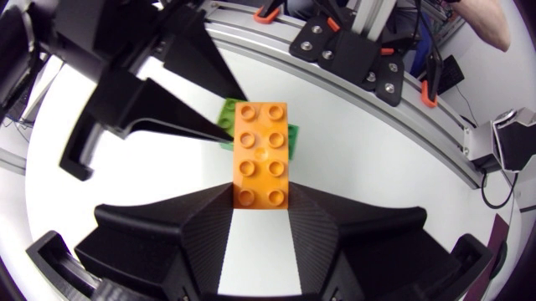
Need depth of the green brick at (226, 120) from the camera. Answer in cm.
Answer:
14.2 cm
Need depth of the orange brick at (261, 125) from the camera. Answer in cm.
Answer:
11.7 cm
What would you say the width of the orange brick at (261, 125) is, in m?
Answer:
0.032 m
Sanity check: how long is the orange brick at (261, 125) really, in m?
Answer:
0.064 m
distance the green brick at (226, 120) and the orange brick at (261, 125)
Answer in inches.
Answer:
1.4 in
